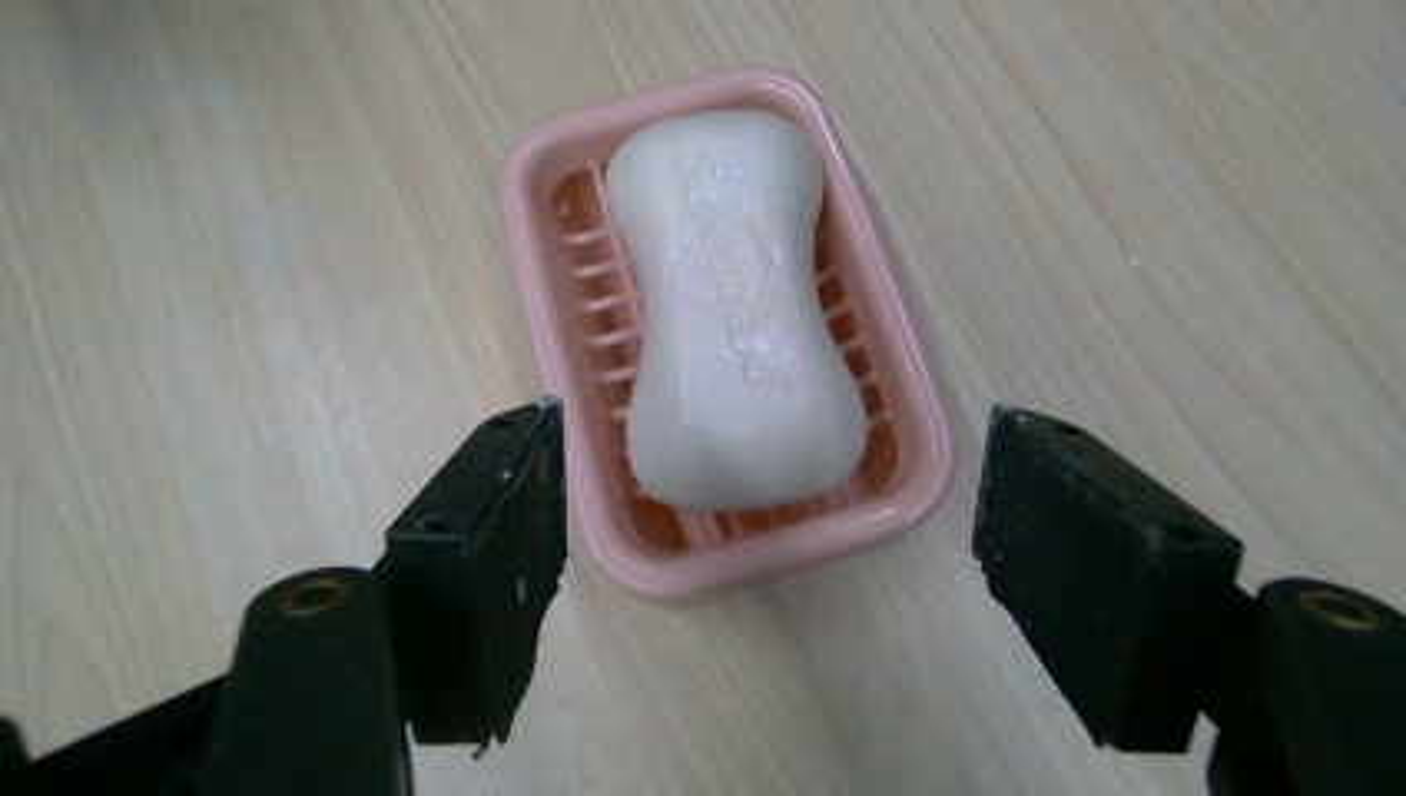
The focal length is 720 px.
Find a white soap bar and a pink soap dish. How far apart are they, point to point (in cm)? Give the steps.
White soap bar: pixel (731, 316), depth ≈ 14.7 cm
Pink soap dish: pixel (906, 399), depth ≈ 16.2 cm
Difference across the image ≈ 4.3 cm
Depth difference = 16.2 - 14.7 = 1.5 cm
Distance = √(difference across the image² + depth difference²) = √(4.3² + 1.5²) = 4.6 cm
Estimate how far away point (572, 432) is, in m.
0.158
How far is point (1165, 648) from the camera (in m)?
0.068
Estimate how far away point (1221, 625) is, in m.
0.067
